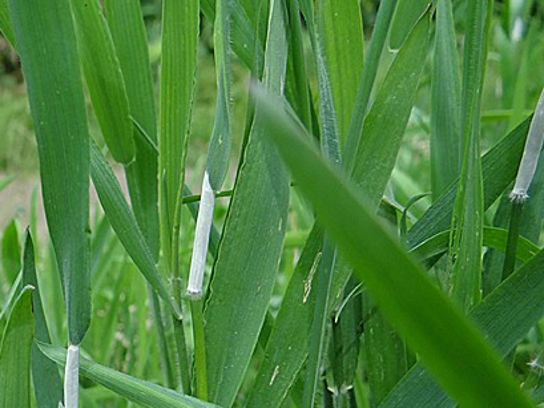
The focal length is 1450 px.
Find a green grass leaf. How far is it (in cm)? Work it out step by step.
Pixel: (125, 223)
Endpoints: (91, 149), (176, 311)
Size in the image = √((176 − 91)² + (311 − 149)²) = 183 px
Actual size ≈ 4.9 cm
Distance = focal length × actual size ÷ size in the image = 1450 × 4.9 ÷ 183 = 38.8 cm
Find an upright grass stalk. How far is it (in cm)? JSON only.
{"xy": [206, 207], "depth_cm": 37.6}
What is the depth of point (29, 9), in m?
0.333
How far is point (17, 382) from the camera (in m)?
0.364
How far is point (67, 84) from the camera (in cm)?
34.1
